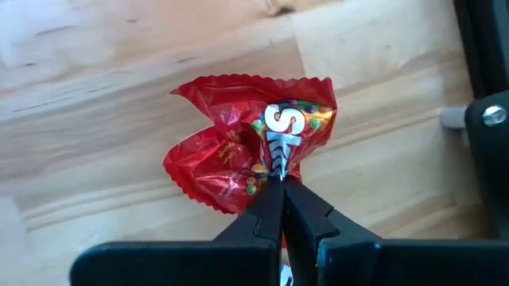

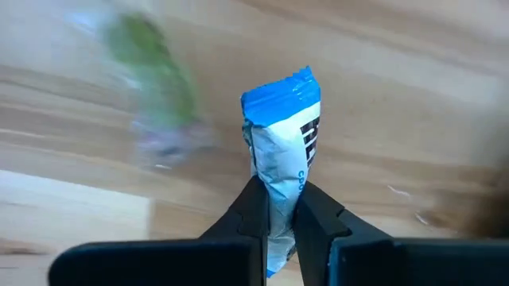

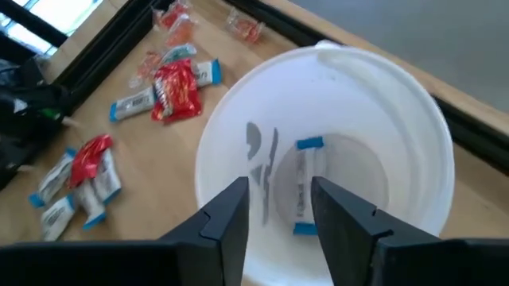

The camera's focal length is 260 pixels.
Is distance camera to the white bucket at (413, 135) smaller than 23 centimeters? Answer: yes
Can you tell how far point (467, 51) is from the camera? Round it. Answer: 25 centimeters
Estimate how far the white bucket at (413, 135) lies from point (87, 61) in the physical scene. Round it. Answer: 51 centimeters
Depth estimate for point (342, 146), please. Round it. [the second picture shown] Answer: 13 centimeters
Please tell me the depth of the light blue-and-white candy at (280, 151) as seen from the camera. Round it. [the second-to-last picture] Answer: 8 centimeters
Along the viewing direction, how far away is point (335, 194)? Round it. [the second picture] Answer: 14 centimeters
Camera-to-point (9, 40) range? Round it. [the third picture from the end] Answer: 13 centimeters
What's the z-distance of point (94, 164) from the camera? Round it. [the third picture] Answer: 35 centimeters
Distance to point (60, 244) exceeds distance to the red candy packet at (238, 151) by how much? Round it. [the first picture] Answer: 3 centimeters
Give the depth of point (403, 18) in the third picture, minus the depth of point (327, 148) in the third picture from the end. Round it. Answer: 14 centimeters
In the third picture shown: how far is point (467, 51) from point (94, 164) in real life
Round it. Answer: 46 centimeters
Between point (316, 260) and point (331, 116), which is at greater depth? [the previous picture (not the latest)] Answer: point (331, 116)
